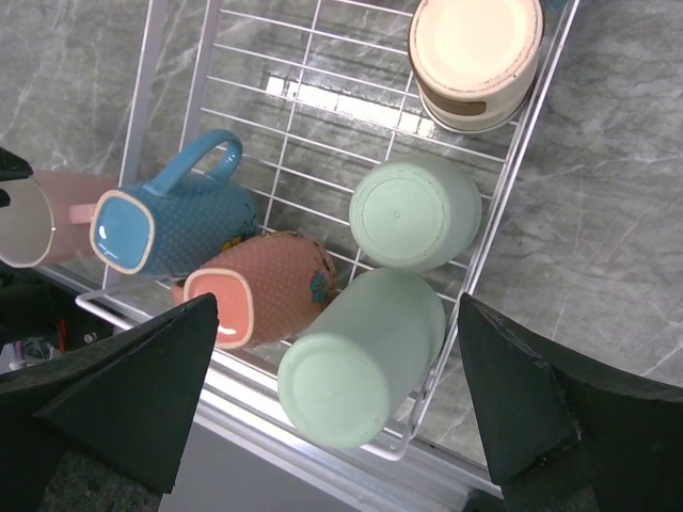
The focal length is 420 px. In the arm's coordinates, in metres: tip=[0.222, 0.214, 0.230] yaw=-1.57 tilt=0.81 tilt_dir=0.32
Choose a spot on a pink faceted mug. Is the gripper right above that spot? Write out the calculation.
Pink faceted mug: at (271, 283)
Spot straight below the gripper: (428, 246)
Gap right in the picture ≈ -0.075 m
Gap up in the picture ≈ -0.012 m
Picture right, in the arm's axes = (cos(yaw), sin(yaw)) = (cos(-1.57), sin(-1.57)) = (0.001, -1.000)
Picture up, in the arm's axes = (-sin(yaw), cos(yaw)) = (1.000, 0.001)
Move = gap right × picture right + gap up × picture up = -0.075 × (0.001, -1.000) + (-0.012) × (1.000, 0.001) = (-0.012, 0.075) m
Target = tip + move = (0.222, 0.214) + (-0.012, 0.075) = (0.210, 0.289) m
Length of the move = √((-0.012)² + 0.075²) = 0.076 m
Lined up (within 0.02 m)? 0.076 ≥ 0.02, so no
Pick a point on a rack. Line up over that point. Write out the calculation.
Rack: at (368, 122)
Spot straight below the gripper: (428, 246)
Gap right in the picture ≈ -0.052 m
Gap up in the picture ≈ 0.106 m
Picture right, in the arm's axes = (cos(yaw), sin(yaw)) = (cos(-1.57), sin(-1.57)) = (0.001, -1.000)
Picture up, in the arm's axes = (-sin(yaw), cos(yaw)) = (1.000, 0.001)
Move = gap right × picture right + gap up × picture up = -0.052 × (0.001, -1.000) + 0.106 × (1.000, 0.001) = (0.106, 0.052) m
Target = tip + move = (0.222, 0.214) + (0.106, 0.052) = (0.328, 0.266) m
Length of the move = √(0.106² + 0.052²) = 0.118 m
Lined up before moving (within 0.02 m)? 0.118 ≥ 0.02, so no
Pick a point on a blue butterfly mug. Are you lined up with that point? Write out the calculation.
Blue butterfly mug: at (162, 226)
Spot straight below the gripper: (428, 246)
Gap right in the picture ≈ -0.145 m
Gap up in the picture ≈ 0.022 m
Picture right, in the arm's axes = (cos(yaw), sin(yaw)) = (cos(-1.57), sin(-1.57)) = (0.001, -1.000)
Picture up, in the arm's axes = (-sin(yaw), cos(yaw)) = (1.000, 0.001)
Move = gap right × picture right + gap up × picture up = -0.145 × (0.001, -1.000) + 0.022 × (1.000, 0.001) = (0.022, 0.145) m
Target = tip + move = (0.222, 0.214) + (0.022, 0.145) = (0.244, 0.359) m
Length of the move = √(0.022² + 0.145²) = 0.147 m
Lined up (within 0.02 m)? 0.147 ≥ 0.02, so no
